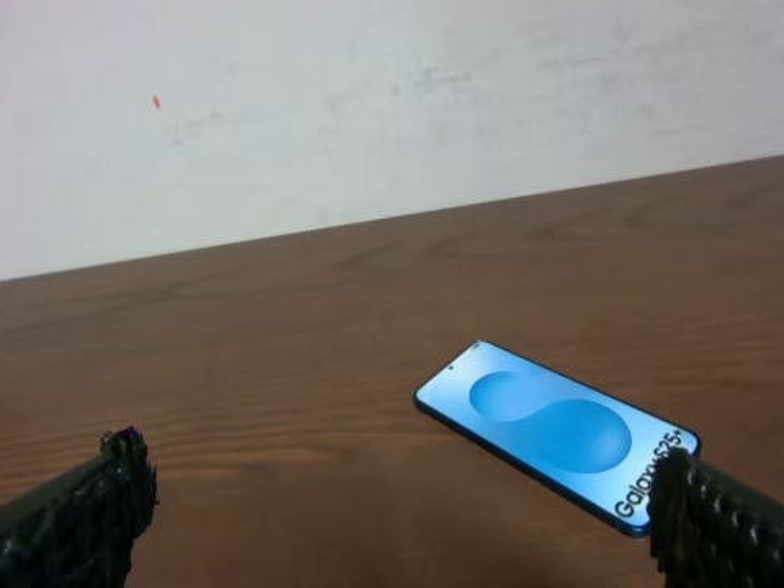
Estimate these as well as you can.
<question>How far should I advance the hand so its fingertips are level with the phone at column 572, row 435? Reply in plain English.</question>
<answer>The remaining forward travel before the fingers are even with the phone at column 572, row 435 is 16.4 cm.</answer>
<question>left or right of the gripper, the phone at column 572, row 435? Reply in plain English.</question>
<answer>Compared with the jaws, the phone at column 572, row 435 is off to the right.</answer>
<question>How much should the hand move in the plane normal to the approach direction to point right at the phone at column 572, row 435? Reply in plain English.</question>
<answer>The alignment correction needed for the phone at column 572, row 435 in the tool frame is 9.7 cm right and 13.2 cm down.</answer>
